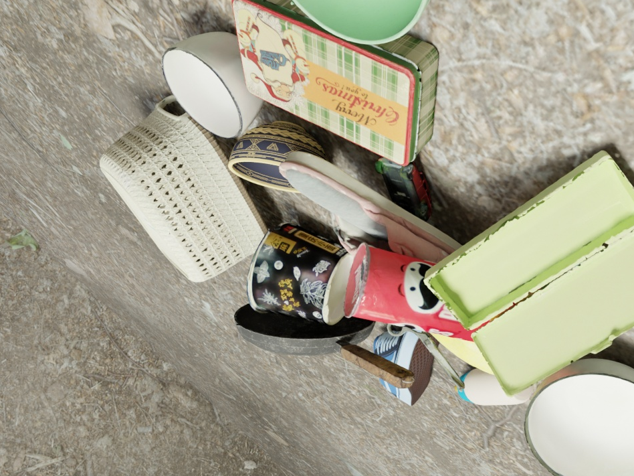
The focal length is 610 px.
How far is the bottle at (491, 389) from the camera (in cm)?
83.4
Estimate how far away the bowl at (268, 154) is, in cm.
70.1
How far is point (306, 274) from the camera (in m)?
0.788
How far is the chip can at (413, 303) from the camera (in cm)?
60.2
